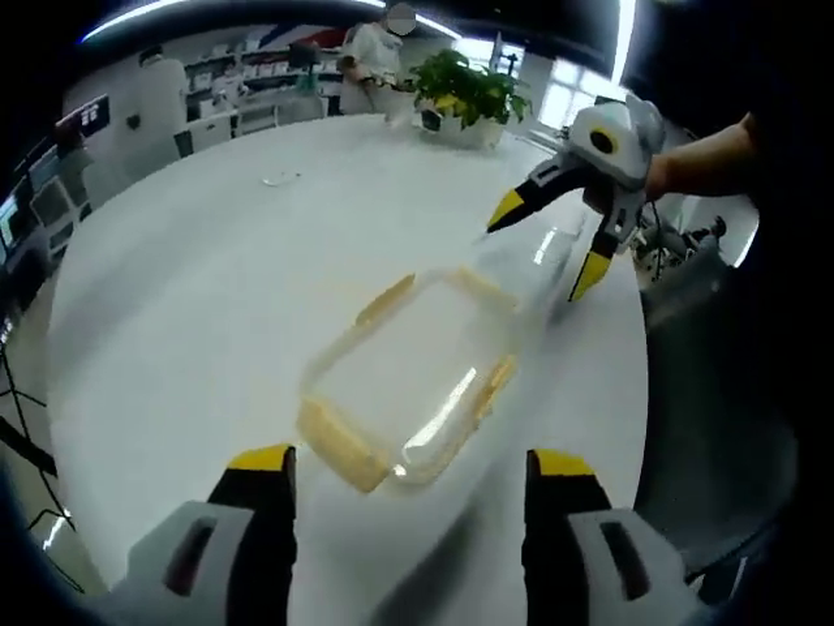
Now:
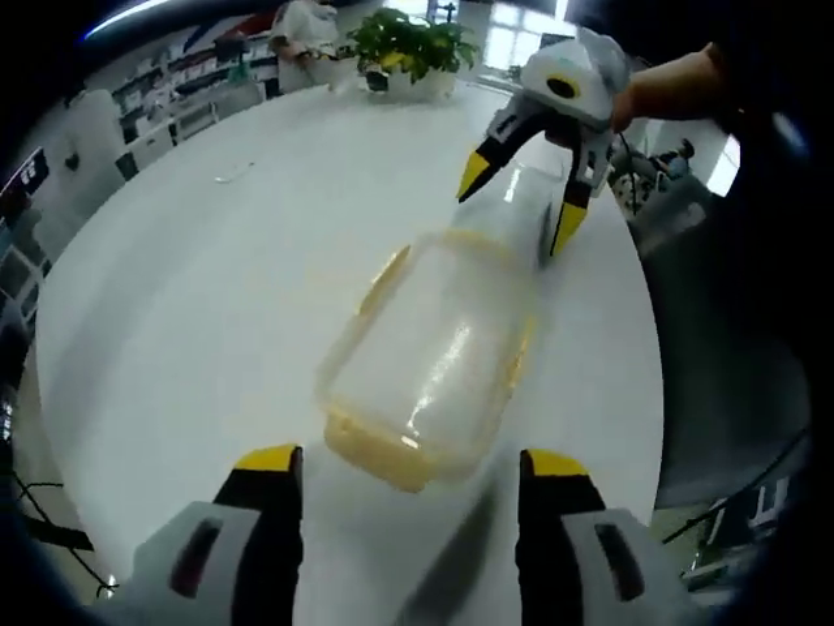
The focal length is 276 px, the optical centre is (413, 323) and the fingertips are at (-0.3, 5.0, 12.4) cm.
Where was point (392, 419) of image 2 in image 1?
[361, 422]
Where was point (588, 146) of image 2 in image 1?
[620, 203]
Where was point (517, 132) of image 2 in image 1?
[557, 180]
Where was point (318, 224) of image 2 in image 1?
[344, 243]
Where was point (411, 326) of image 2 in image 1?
[404, 349]
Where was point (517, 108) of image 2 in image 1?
[561, 161]
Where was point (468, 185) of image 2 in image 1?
[500, 217]
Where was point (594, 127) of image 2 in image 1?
[627, 186]
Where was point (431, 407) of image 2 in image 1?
[404, 424]
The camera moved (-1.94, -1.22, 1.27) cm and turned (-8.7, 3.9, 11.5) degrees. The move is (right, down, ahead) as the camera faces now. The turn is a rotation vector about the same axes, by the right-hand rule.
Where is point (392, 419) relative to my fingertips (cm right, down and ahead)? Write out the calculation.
Same point in image 1: (361, 422)
Lens distortion: small
With the camera's turn undone = (361, 422) rotated by (8.7, -3.9, -11.5) degrees = (360, 388)
Shift in x = 360 - 392 = -32 px
Pixels from centre = 360 - 413 = -53 px
Depth = (focal length * move right - pixels from centre * move ahead) / shift = (276 * (-1.94) - (-53) * 1.27) / (-32) = (-535.44 - (-67.31)) / (-32) = -468.13 / (-32) = 14.6 cm
Right of the camera ≈ -1.2 cm
Down from the camera ≈ 5.3 cm
From the fingertips = (right, down, depth) - fingertips = (-1.2, 5.3, 14.6) - (-0.3, 5.0, 12.4) = (-0.9, 0.3, 2.2) cm
If I closed now, would that point be between the fingertips? no
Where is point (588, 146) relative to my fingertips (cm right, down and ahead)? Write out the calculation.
Same point in image 1: (620, 203)
Lens distortion: too large to triangulate
Estimated depth ≈ 16.4 cm
Right of the camera ≈ 15.1 cm
Down from the camera ≈ -15.2 cm
From the fingertips = (right, down, depth) - fingertips = (15.1, -15.2, 16.4) - (-0.3, 5.0, 12.4) = (15.4, -20.2, 4.0) cm
If I closed now, would that point be between the fingertips? no
